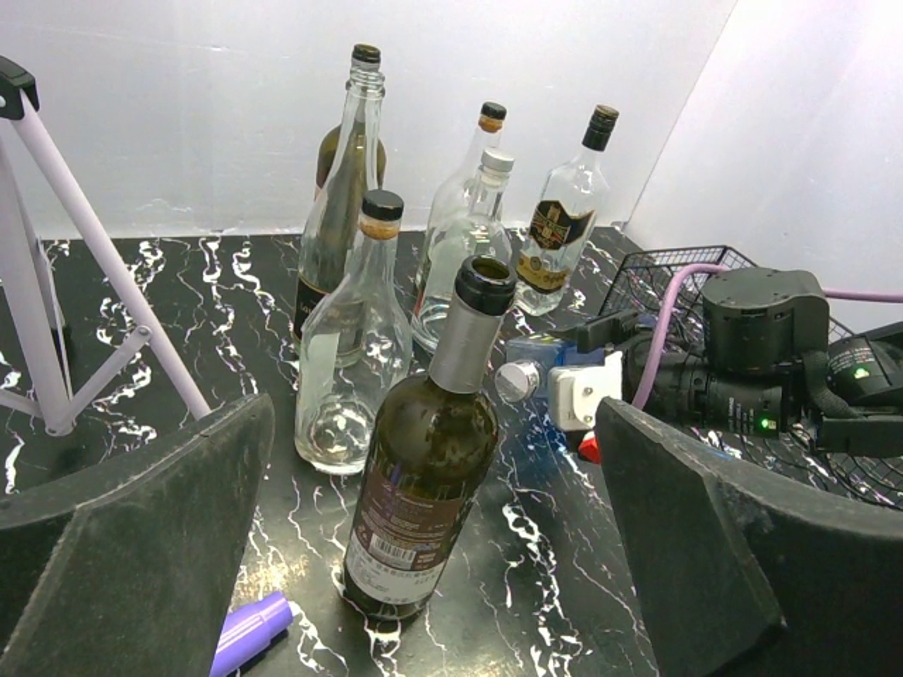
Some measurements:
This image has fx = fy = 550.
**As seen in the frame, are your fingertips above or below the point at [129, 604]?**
The fingertips appear above the point at [129, 604] in the frame.

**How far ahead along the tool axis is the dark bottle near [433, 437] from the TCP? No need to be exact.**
Looks like 3 inches.

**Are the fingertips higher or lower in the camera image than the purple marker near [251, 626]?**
In the camera image, the fingertips appear higher than the purple marker near [251, 626].

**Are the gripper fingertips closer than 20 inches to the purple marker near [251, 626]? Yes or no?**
Yes

